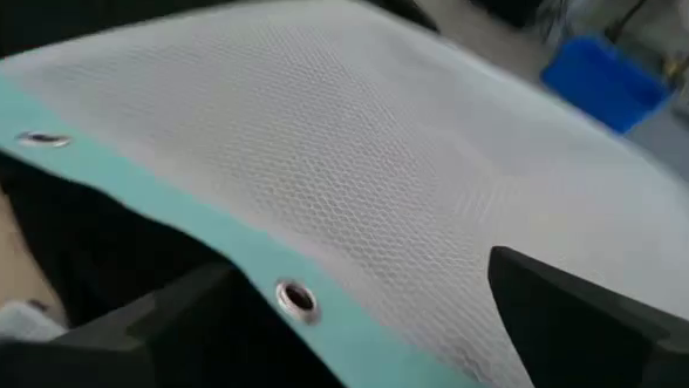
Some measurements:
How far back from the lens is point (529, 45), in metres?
2.49 m.
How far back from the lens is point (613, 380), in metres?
0.07 m.
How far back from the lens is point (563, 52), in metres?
2.10 m.
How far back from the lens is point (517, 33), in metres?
2.55 m.
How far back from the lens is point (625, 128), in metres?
2.00 m.
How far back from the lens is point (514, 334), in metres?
0.09 m.
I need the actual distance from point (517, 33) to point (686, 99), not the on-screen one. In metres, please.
1.20 m.
